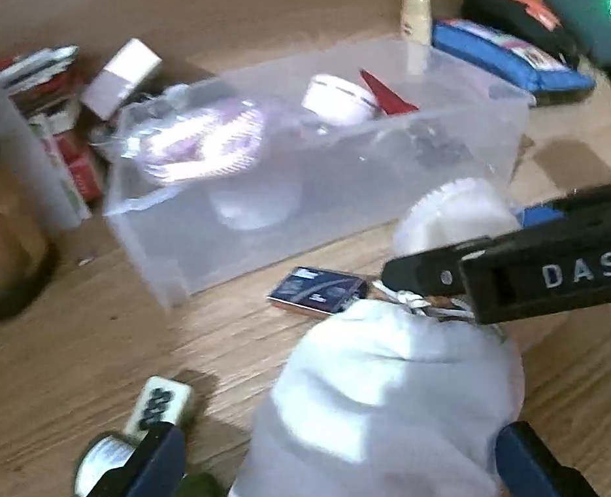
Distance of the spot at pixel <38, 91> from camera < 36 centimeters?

yes

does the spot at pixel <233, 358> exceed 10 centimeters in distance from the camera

yes

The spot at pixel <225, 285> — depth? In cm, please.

That's 23.2 centimeters.

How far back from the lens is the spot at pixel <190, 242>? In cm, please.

Maybe 20.1 centimeters.

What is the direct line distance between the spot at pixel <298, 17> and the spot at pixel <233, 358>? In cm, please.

Estimated: 37.2 centimeters.

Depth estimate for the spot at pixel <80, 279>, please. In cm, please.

That's 26.3 centimeters.

